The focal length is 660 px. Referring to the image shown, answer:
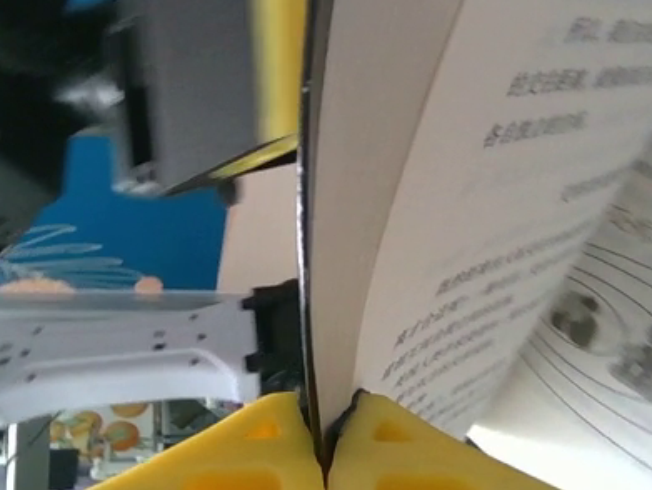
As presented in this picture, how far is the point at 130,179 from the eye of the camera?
6.27 inches

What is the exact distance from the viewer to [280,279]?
2.864 feet

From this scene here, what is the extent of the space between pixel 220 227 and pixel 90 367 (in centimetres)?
36.9

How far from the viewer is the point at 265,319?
0.48 m

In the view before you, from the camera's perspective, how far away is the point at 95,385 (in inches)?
17.95

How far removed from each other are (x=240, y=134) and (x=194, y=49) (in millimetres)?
21

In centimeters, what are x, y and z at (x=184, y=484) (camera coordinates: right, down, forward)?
(-1.5, 2.5, 7.1)

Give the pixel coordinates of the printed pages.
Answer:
(591, 132)

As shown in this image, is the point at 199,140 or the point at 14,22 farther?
the point at 14,22

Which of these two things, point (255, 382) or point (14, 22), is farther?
point (255, 382)

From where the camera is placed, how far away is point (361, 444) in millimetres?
77

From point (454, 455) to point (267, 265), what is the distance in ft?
2.60

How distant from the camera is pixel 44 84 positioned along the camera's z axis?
24.5 centimetres

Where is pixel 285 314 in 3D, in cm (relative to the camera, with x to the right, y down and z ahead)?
(-2.9, 4.9, 48.0)

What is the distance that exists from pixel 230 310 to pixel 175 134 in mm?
351

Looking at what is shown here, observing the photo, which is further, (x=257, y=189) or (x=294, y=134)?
(x=257, y=189)

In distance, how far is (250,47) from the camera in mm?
124

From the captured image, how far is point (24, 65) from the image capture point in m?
0.23
